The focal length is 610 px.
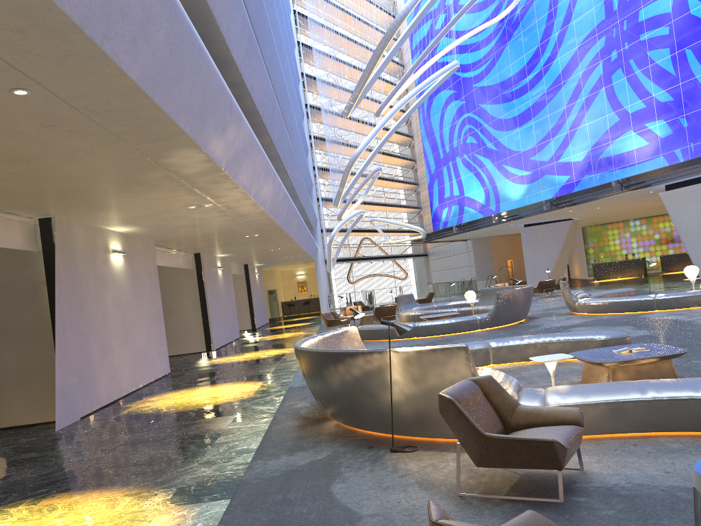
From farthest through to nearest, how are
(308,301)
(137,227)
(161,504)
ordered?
(308,301)
(137,227)
(161,504)

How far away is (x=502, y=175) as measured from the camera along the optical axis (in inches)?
1469

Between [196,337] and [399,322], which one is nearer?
[196,337]

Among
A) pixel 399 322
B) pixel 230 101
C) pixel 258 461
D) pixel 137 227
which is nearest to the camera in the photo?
pixel 258 461

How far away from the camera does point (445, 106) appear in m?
43.0

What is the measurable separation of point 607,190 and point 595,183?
1.83m

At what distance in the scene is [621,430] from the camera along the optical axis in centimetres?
541

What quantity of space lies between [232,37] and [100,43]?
694 centimetres

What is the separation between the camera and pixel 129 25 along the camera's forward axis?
437cm

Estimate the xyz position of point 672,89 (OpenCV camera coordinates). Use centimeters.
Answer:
(1324, -799, 2494)

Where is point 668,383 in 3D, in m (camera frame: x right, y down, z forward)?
(2.86, 0.90, 5.46)

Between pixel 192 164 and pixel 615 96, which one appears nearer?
pixel 192 164

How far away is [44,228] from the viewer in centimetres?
1018

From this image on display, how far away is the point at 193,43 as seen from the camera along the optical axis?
5700 millimetres

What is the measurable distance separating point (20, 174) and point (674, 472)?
734 cm

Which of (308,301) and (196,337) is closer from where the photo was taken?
(196,337)

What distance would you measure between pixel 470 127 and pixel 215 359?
28168 mm

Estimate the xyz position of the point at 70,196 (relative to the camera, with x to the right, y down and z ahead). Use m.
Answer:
(-4.06, -1.27, 8.78)

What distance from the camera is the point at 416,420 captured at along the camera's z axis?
237 inches

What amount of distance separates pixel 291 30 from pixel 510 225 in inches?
780

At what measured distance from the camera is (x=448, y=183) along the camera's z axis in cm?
4394

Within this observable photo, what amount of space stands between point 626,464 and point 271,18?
67.8ft

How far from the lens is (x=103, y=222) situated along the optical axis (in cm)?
1161
